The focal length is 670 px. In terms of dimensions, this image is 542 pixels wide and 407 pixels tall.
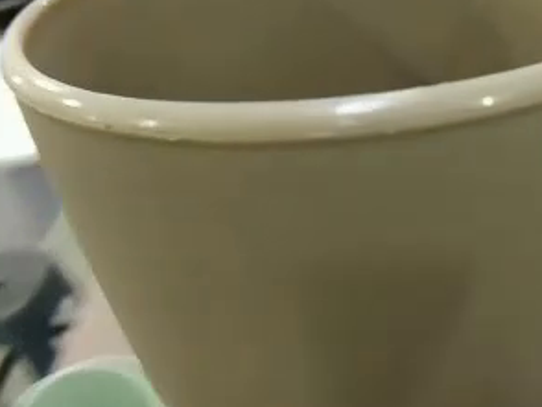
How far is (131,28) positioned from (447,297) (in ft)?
0.23

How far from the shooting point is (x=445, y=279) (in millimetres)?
61

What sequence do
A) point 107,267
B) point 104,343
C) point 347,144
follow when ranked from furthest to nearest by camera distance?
1. point 104,343
2. point 107,267
3. point 347,144

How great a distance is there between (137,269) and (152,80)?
0.05 meters

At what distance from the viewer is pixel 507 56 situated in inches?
4.47

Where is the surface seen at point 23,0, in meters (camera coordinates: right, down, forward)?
(-1.370, -1.053, 3.366)

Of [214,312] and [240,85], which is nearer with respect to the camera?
[214,312]

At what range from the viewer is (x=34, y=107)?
64mm

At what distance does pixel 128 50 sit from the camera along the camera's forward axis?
0.10 meters

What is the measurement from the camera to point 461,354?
67 mm

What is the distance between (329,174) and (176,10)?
0.221ft

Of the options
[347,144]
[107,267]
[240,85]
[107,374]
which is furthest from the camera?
[107,374]

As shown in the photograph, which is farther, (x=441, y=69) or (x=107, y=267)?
(x=441, y=69)

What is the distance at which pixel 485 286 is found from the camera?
0.06m

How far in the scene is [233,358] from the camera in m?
0.07

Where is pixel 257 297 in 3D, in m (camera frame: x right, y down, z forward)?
(-0.001, 0.009, 0.064)

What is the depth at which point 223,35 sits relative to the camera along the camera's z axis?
11.8 cm

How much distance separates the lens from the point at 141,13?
10.6 cm

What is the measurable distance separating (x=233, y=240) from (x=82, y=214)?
1.9 centimetres

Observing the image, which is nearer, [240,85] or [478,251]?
[478,251]

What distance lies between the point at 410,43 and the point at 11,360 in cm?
180.5

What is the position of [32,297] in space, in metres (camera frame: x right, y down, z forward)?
(-0.536, 0.218, 1.440)
